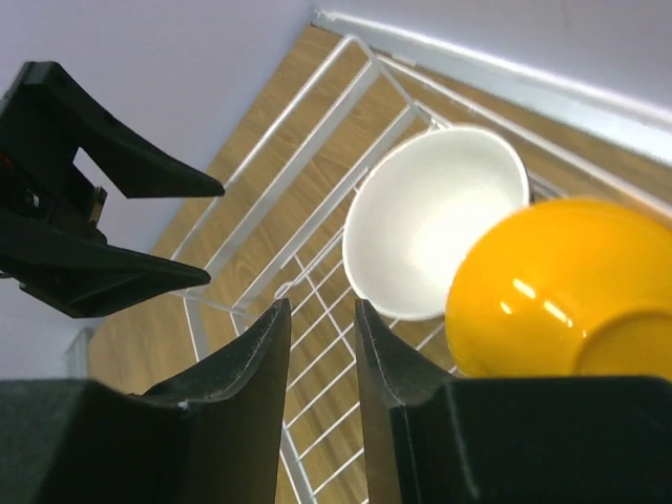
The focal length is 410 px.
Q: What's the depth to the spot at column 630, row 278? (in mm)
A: Looking through the camera, the spot at column 630, row 278 is about 145 mm away.
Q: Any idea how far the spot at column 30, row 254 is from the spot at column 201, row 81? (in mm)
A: distance from the spot at column 30, row 254 to the spot at column 201, row 81 is roughly 549 mm
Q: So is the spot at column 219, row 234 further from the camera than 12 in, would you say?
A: yes
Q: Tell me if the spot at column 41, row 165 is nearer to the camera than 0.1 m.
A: no
